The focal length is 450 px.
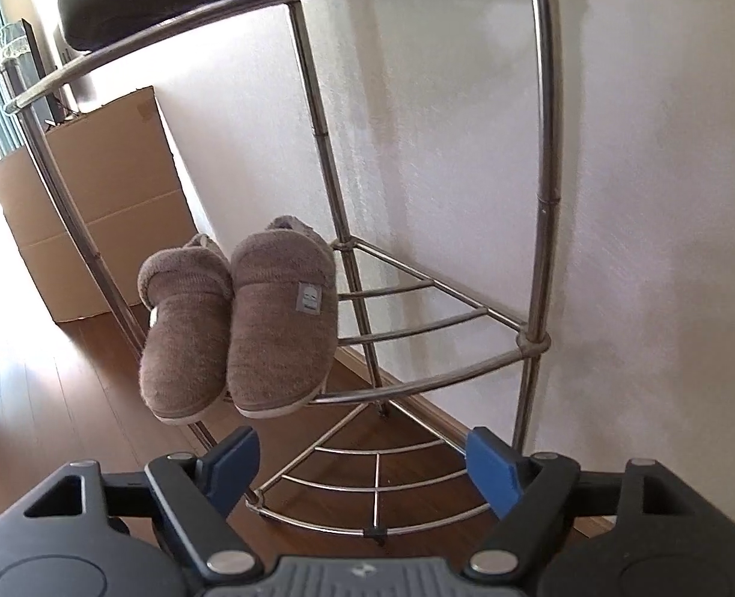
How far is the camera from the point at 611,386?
1.506ft

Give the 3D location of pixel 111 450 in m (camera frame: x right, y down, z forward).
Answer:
(-0.673, 0.384, 0.992)

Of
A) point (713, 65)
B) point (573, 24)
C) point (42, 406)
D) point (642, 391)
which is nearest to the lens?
point (713, 65)

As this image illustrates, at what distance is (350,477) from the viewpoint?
85.7cm

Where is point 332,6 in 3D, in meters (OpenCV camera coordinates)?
(-0.041, -0.349, 0.453)

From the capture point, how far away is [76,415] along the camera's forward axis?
43.51 inches

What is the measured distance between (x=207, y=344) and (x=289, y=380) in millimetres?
96

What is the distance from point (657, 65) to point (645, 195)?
0.357 feet

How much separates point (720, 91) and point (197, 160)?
1.162 metres

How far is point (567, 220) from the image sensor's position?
39.2 cm

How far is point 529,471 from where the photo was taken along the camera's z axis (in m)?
0.088

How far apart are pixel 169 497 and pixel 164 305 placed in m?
0.426

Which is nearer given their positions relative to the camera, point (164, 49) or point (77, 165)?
point (164, 49)

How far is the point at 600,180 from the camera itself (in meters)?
0.336

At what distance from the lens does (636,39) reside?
237mm

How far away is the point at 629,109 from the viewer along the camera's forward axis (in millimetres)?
276

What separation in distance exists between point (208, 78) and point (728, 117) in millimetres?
883

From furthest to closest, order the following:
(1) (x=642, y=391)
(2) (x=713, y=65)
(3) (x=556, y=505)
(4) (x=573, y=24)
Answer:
(1) (x=642, y=391)
(4) (x=573, y=24)
(2) (x=713, y=65)
(3) (x=556, y=505)

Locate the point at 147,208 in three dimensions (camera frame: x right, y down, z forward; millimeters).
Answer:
(-710, -300, 1318)

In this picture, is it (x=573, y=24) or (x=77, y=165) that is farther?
(x=77, y=165)

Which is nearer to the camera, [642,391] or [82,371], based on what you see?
[642,391]

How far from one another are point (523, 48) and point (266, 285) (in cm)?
33.8

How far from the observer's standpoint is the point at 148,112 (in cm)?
113.5
